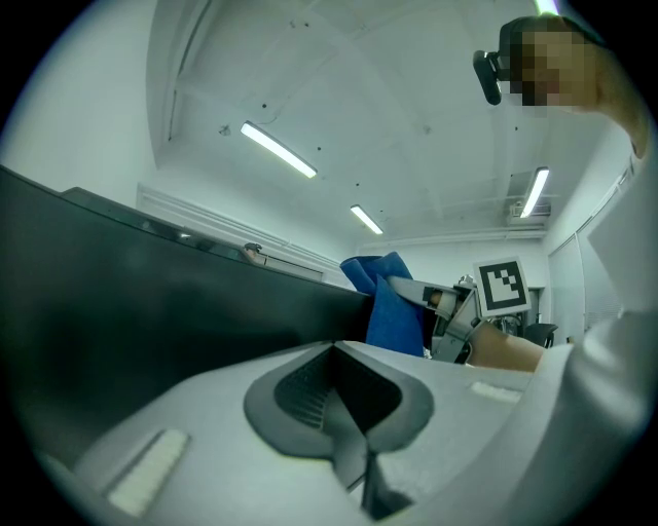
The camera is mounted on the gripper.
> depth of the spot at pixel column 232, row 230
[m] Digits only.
2.452
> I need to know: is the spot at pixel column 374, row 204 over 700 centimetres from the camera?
No.
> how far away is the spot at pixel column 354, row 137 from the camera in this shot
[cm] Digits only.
195.2
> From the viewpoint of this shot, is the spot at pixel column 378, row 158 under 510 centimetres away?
Yes.
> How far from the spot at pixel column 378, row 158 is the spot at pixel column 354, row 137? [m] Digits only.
0.559
